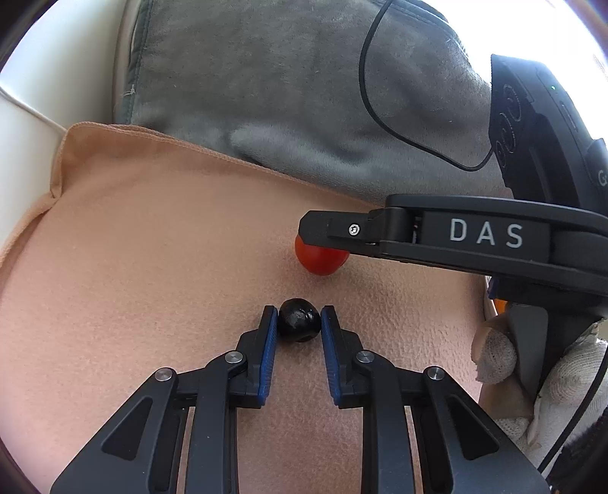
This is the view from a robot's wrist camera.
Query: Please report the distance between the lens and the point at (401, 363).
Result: 13.3 cm or so.
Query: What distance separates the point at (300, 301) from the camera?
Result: Looks like 12.0 cm.
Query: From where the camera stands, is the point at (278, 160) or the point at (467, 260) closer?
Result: Looks like the point at (467, 260).
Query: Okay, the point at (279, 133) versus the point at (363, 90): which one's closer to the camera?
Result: The point at (363, 90), I think.
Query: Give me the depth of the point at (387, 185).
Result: It's 18.8 cm away.
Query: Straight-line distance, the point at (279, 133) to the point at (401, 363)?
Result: About 19.8 cm apart.
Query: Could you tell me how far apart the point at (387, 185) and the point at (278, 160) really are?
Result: approx 9.6 cm
